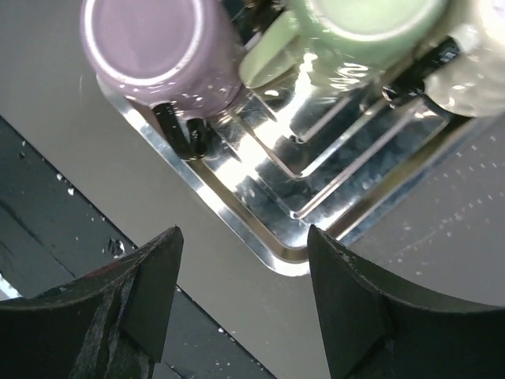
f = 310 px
would the green mug @ [349, 39] travel farther from the camera or closer to it on its way to the shiny steel tray @ [302, 155]?

farther

Keeping the cream mug @ [460, 74] where it is, which way must the shiny steel tray @ [302, 155] be moved to reach it, right or left?

right

In this photo, which way must the cream mug @ [460, 74] travel vertically to reach the shiny steel tray @ [302, 155]: up or down?

down

Which way across the photo must the cream mug @ [460, 74] be dragged so that it reaches the green mug @ [349, 39]? Answer right or left.

left

Answer down or up: on screen, which way is the shiny steel tray @ [302, 155] from the green mug @ [349, 39]?

down

